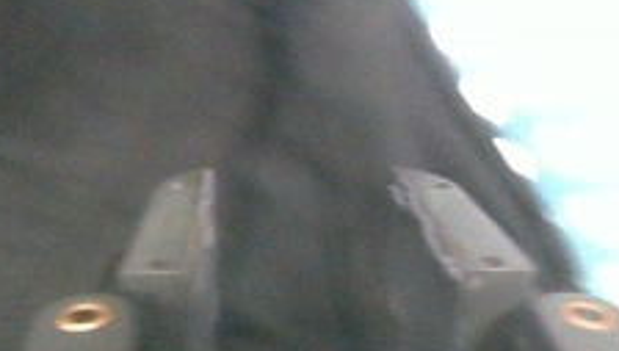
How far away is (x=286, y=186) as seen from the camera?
0.535ft

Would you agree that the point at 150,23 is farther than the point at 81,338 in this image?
Yes

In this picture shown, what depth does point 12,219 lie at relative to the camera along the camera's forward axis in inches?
5.86

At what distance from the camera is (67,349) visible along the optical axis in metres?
0.060

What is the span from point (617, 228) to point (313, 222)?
0.285 ft

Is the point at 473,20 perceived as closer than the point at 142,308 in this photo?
No

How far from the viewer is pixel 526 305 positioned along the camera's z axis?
0.074m

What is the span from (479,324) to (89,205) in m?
0.110

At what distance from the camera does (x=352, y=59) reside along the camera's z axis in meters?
0.165

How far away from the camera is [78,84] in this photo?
6.43 inches

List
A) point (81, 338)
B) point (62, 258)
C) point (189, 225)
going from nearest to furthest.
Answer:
1. point (81, 338)
2. point (189, 225)
3. point (62, 258)

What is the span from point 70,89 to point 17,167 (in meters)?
0.026

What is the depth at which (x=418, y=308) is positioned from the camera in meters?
0.091

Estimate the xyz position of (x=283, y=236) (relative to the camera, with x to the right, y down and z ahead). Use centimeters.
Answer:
(-0.7, 1.6, 15.9)

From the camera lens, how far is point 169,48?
169 millimetres

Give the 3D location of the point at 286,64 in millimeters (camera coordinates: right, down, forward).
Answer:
(-7, -31, 167)

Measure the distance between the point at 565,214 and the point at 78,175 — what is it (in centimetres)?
13.4

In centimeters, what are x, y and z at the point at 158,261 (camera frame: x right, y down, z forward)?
(-1.9, 1.1, 7.5)

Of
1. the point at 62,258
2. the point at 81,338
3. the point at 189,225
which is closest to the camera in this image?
the point at 81,338

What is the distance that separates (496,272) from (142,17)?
130 mm

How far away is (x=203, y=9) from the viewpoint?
0.171 metres

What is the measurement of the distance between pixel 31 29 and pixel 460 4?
0.120m

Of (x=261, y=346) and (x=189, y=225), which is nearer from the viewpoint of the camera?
(x=189, y=225)
